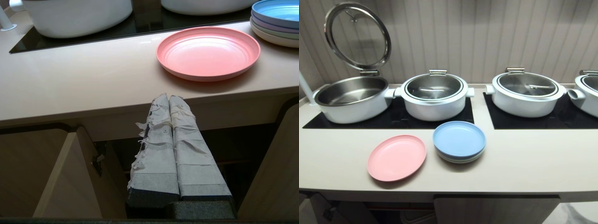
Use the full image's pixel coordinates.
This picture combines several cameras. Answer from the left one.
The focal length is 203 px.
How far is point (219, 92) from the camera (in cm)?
34.8
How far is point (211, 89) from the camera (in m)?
0.354
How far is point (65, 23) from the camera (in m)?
0.545
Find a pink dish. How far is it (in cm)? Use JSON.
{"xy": [207, 52], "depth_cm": 44.2}
